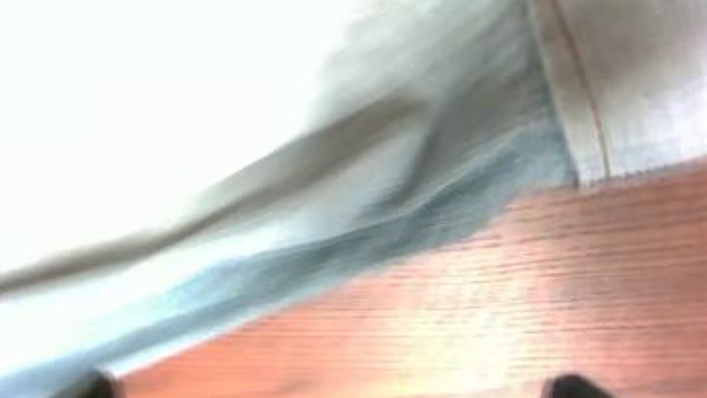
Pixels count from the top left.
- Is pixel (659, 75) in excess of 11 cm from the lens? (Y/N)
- Y
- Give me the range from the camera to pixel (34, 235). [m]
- 0.23 m
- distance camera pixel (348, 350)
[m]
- 0.23 m
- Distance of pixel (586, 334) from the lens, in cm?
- 21 cm
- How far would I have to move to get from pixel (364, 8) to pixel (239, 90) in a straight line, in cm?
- 5 cm
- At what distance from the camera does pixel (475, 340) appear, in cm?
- 21 cm
